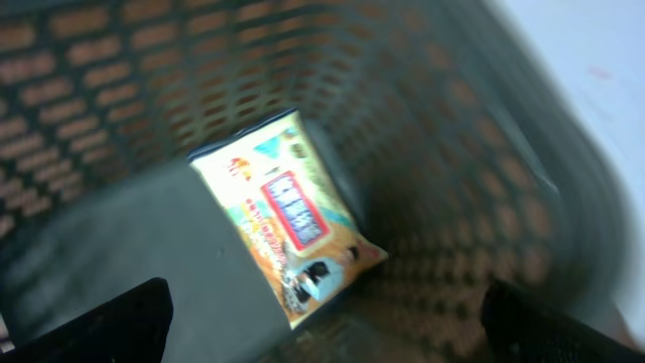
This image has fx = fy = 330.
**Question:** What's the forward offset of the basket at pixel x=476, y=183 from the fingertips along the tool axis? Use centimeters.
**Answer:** 16.5

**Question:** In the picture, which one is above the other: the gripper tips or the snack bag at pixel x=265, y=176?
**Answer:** the snack bag at pixel x=265, y=176

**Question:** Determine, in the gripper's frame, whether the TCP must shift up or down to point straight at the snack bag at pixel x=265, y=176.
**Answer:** down

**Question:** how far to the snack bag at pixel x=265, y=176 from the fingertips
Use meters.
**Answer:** 0.281

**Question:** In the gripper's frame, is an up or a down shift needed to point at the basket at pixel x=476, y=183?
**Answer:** down

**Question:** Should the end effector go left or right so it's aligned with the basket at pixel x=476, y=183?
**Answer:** right

